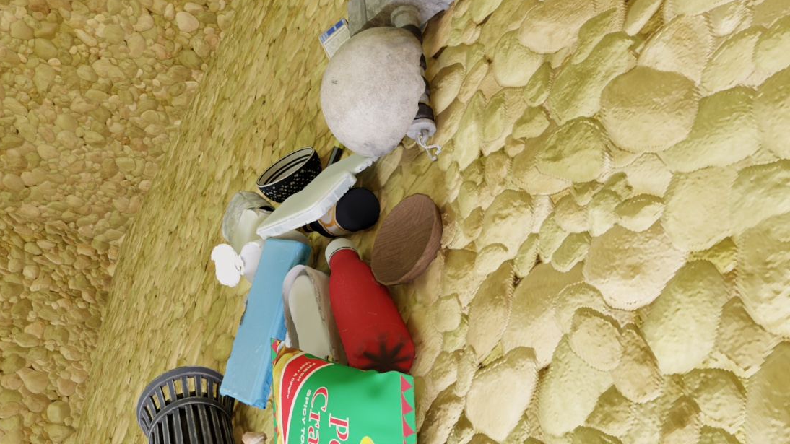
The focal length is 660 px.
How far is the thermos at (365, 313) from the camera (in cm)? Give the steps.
Edges: (343, 238), (385, 372)
Real size parallel to the image plane ≈ 17.1 cm
Size in pixels = √((385 − 343)² + (372 − 238)²) = 140 px
Depth = focal length × real size / size in pixels = 660 × 17.1 / 140 = 80.6 cm
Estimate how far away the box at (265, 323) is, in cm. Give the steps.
Edges: (287, 239), (242, 401)
Real size parallel to the image plane ≈ 23.9 cm
Size in pixels = √((287 − 242)² + (401 − 239)²) = 168 px
Depth = focal length × real size / size in pixels = 660 × 23.9 / 168 = 93.9 cm
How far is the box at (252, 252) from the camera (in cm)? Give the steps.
Edges: (211, 259), (308, 243)
Real size parallel to the image plane ≈ 16.0 cm
Size in pixels = √((308 − 211)² + (259 − 243)²) = 98 px
Depth = focal length × real size / size in pixels = 660 × 16.0 / 98 = 107.8 cm
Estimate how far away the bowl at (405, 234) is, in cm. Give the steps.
Edges: (435, 203), (376, 280)
Real size parallel to the image plane ≈ 11.4 cm
Size in pixels = √((435 − 376)² + (280 − 203)²) = 97 px
Depth = focal length × real size / size in pixels = 660 × 11.4 / 97 = 77.6 cm
